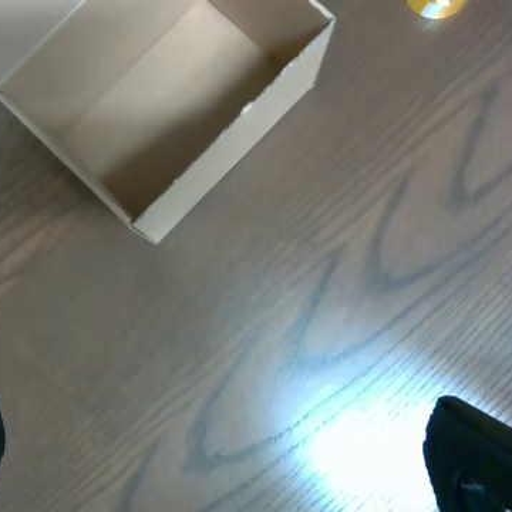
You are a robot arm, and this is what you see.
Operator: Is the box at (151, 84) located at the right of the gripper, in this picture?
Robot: No.
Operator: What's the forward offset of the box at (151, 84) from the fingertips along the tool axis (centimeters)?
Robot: 36.1
